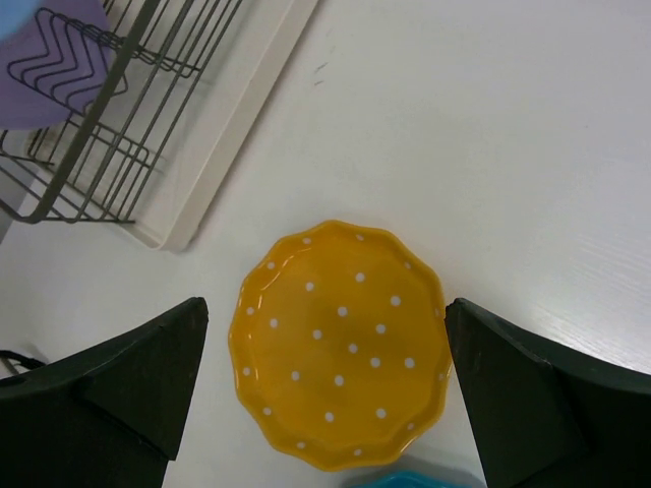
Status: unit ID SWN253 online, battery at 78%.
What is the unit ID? The unit ID is SWN253.
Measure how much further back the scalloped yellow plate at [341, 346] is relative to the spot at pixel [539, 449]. approximately 24.6 cm
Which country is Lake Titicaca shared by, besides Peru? Bolivia
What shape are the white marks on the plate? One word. Round
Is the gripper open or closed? It's open.
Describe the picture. A yellow plate with white dots and a wavy rim lies on a white surface between two dark gripper fingers, near a wire dish rack holding something purple.
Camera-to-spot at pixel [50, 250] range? approximately 51.2 cm
